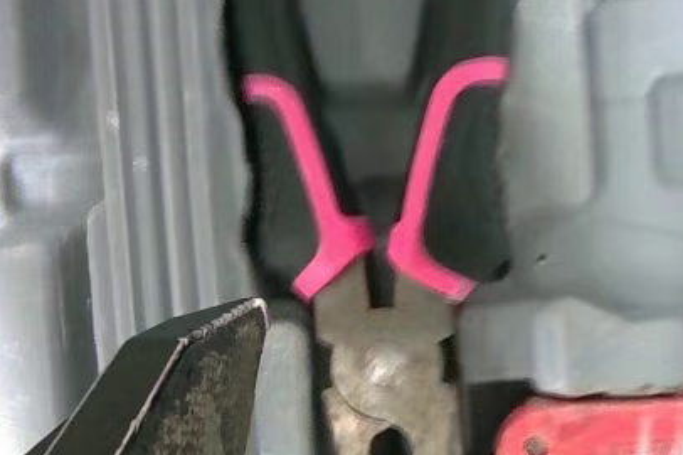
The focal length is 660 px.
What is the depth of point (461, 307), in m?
0.131
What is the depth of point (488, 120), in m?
0.121
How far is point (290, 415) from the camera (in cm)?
12.9
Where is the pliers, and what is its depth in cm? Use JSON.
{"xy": [382, 289], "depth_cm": 12.9}
